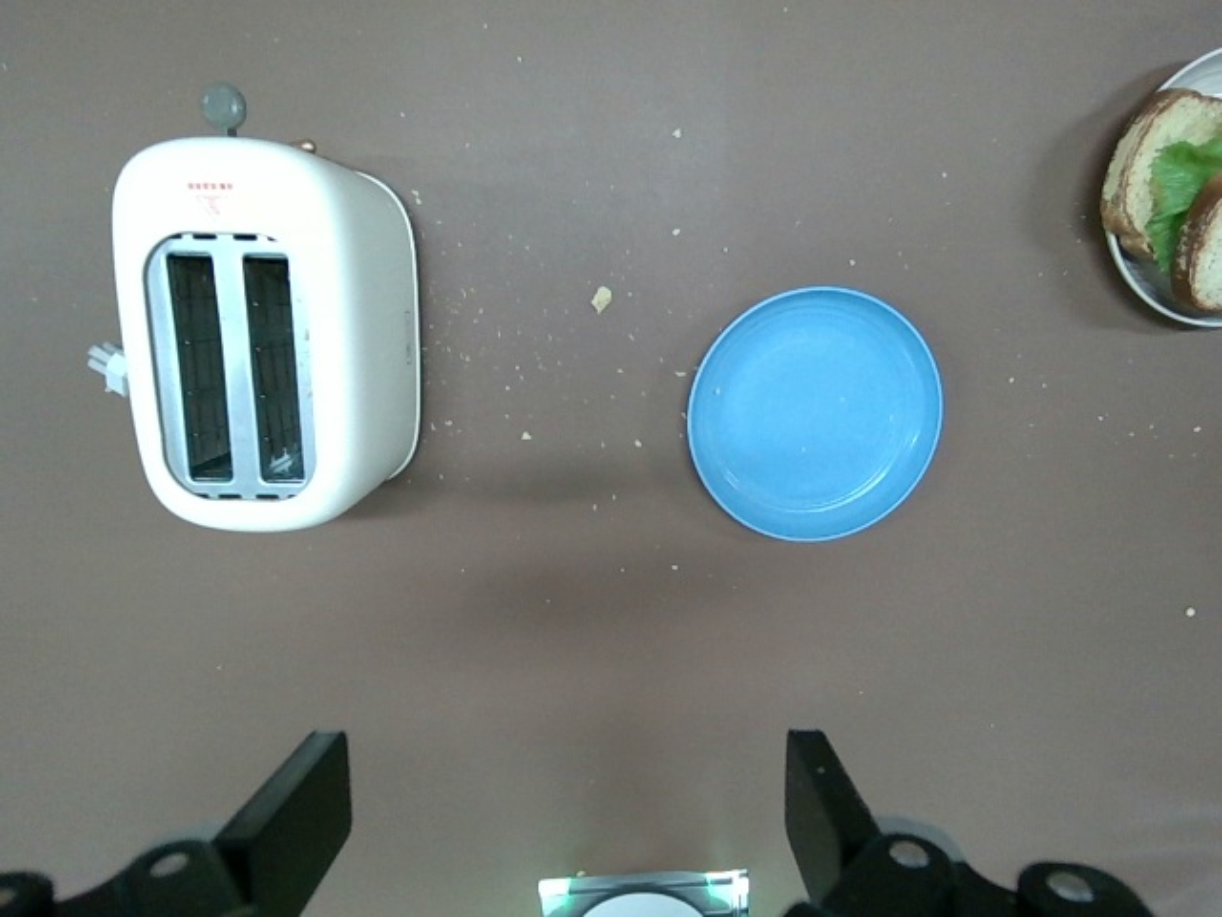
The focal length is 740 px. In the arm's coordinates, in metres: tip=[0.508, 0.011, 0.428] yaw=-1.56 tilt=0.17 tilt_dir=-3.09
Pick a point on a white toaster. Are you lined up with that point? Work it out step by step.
White toaster: pixel (264, 258)
Spot straight below the gripper: (599, 406)
Offset right in the picture ≈ -0.183 m
Offset up in the picture ≈ 0.114 m
Picture right, in the arm's axes = (cos(yaw), sin(yaw)) = (cos(-1.56), sin(-1.56)) = (0.011, -1.000)
Picture up, in the arm's axes = (-sin(yaw), cos(yaw)) = (1.000, 0.011)
Move = offset right · picture right + offset up · picture up = -0.183 · (0.011, -1.000) + 0.114 · (1.000, 0.011) = (0.112, 0.184) m
New position = tip + move = (0.508, 0.011) + (0.112, 0.184) = (0.620, 0.195) m
Distance to move = √(0.112² + 0.184²) = 0.215 m
Lined up (within 0.02 m)? 0.215 ≥ 0.02, so no
